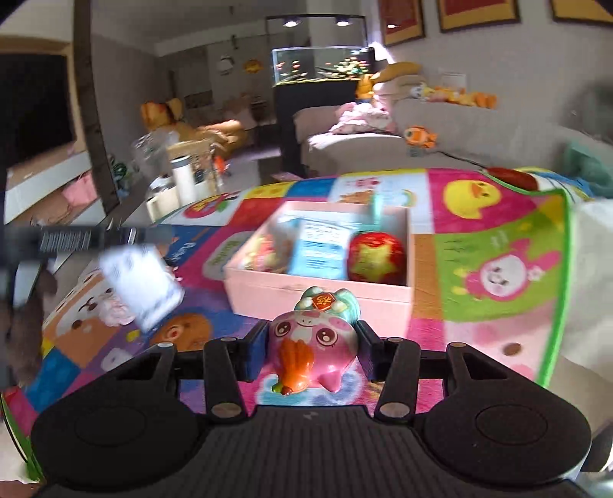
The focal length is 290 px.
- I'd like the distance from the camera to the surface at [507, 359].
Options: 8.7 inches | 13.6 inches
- 8.7 inches
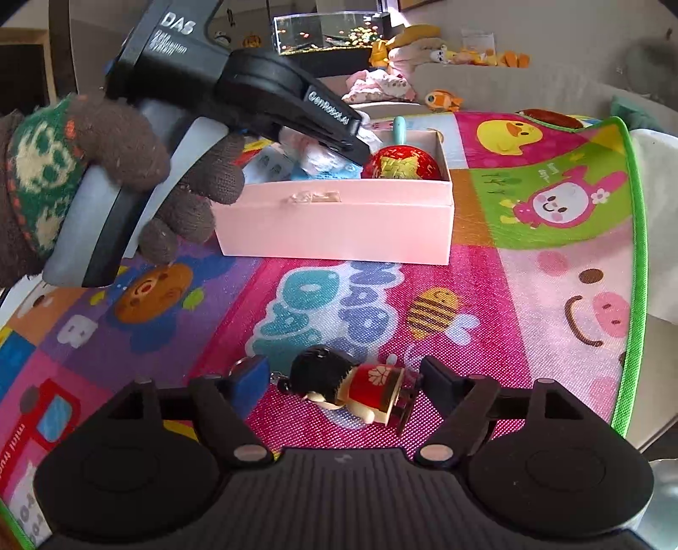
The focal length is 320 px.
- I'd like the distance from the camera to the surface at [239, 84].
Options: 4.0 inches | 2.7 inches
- 4.0 inches
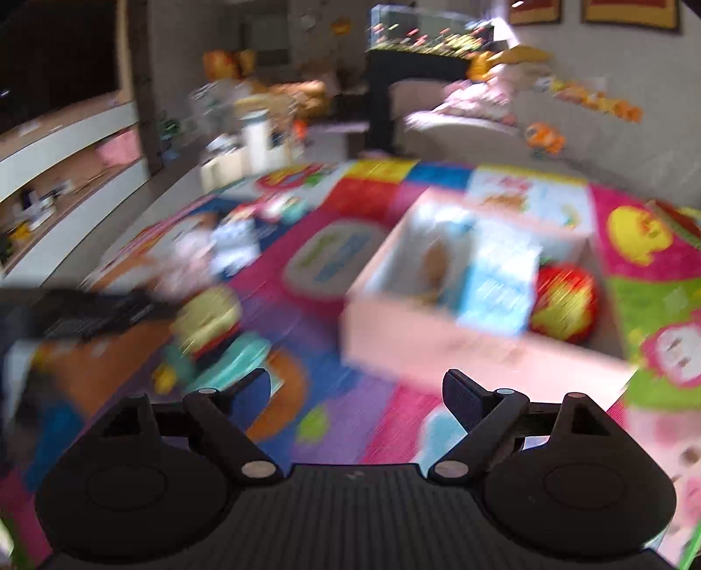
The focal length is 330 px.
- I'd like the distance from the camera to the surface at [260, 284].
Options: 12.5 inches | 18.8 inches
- 12.5 inches
